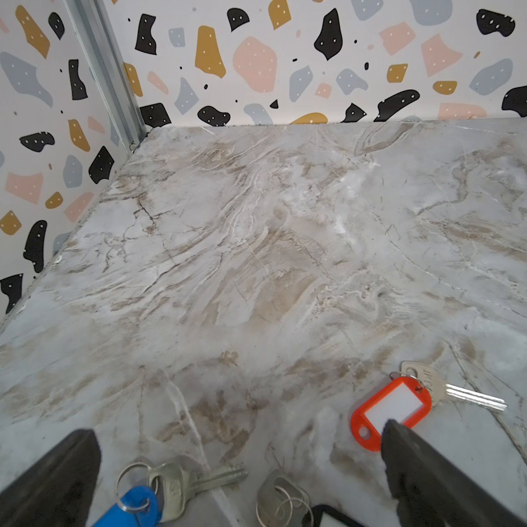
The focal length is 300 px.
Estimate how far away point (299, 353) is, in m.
0.195
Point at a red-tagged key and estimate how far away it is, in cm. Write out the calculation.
Pixel: (402, 403)
Endpoints: (355, 439), (424, 387)
Size in the image = √((424 − 355)² + (439 − 387)²) = 86 px
Actual size ≈ 4.9 cm
Distance = focal length × actual size ÷ size in the image = 300 × 4.9 ÷ 86 = 17.1 cm
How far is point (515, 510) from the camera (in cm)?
13.5
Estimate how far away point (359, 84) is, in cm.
37.9
